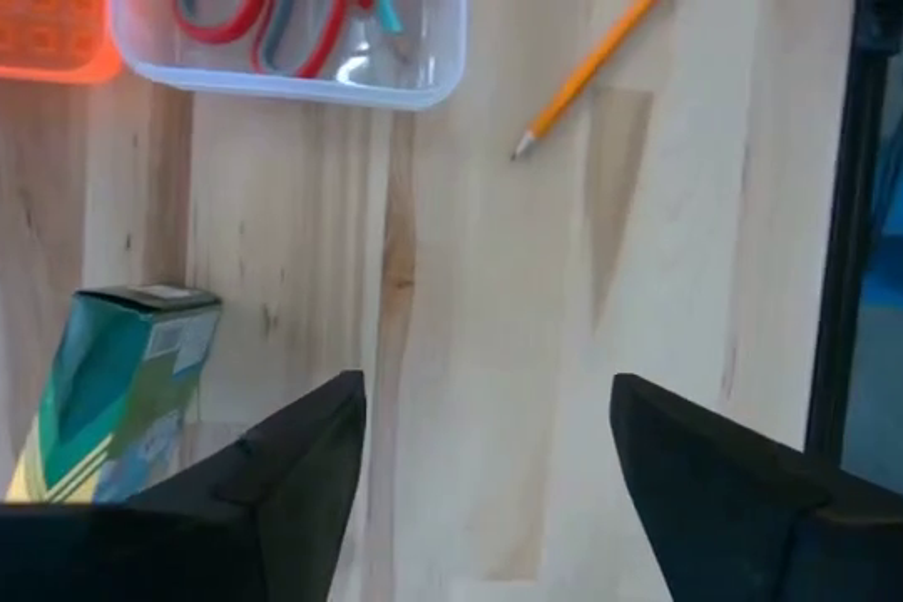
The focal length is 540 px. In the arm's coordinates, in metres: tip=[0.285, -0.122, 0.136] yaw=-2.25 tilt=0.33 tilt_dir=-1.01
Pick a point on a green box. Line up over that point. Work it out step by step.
Green box: pixel (119, 393)
Going straight down, the gripper lands at: (437, 332)
Error right in the picture ≈ -0.111 m
Error up in the picture ≈ -0.012 m
Picture right, in the arm's axes = (cos(yaw), sin(yaw)) = (cos(-2.25), sin(-2.25)) = (-0.628, -0.778)
Picture up, in the arm's axes = (-sin(yaw), cos(yaw)) = (0.778, -0.628)
Move = error right · picture right + error up · picture up = -0.111 · (-0.628, -0.778) + (-0.012) · (0.778, -0.628) = (0.060, 0.094) m
New position = tip + move = (0.285, -0.122) + (0.060, 0.094) = (0.345, -0.028) m
Length of the move = √(0.060² + 0.094²) = 0.112 m
Lined up before moving (within 0.02 m)? 0.112 ≥ 0.02, so no
